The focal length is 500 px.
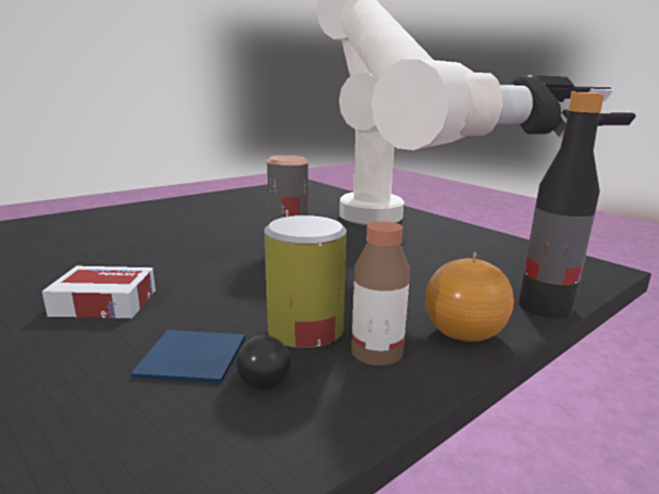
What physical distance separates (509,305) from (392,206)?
0.417m

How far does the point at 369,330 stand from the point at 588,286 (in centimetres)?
34.9

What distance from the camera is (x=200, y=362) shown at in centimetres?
43.1

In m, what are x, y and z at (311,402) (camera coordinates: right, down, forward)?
(-0.014, 0.122, 0.387)

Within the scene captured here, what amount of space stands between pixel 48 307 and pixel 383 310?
34.0cm

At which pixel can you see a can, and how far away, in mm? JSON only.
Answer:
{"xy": [305, 281], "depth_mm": 435}

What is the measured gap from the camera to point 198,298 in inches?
22.22

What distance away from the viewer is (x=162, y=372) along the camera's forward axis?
0.416 metres

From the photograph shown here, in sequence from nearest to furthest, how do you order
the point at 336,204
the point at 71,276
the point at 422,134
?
1. the point at 422,134
2. the point at 71,276
3. the point at 336,204

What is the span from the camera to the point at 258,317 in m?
0.523

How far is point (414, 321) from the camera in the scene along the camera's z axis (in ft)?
1.699

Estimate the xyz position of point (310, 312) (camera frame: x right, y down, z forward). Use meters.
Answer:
(-0.017, 0.059, 0.445)

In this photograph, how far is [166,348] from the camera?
45.3 centimetres

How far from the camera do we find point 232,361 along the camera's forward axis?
0.439 meters

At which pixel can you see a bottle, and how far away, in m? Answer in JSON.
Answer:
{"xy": [381, 296], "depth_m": 0.416}

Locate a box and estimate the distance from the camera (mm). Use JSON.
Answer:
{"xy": [99, 292], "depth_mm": 509}

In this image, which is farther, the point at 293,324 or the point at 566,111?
the point at 566,111

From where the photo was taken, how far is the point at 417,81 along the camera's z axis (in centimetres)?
48.7

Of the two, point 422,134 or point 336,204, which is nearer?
point 422,134

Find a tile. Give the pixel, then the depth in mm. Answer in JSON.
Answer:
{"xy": [190, 357], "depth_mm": 439}

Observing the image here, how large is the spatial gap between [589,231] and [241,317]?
1.223 feet
